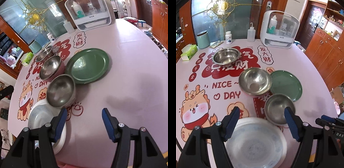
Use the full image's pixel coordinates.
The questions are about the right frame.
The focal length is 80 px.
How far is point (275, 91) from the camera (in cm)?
33.5
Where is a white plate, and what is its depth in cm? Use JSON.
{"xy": [256, 141], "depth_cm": 23.0}
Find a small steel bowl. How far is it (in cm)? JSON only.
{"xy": [279, 108], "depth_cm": 27.4}
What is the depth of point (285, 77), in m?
0.390
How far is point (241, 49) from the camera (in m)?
0.492
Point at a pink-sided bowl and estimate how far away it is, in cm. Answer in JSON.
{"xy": [255, 81], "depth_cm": 31.5}
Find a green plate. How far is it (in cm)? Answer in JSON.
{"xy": [286, 85], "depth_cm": 37.0}
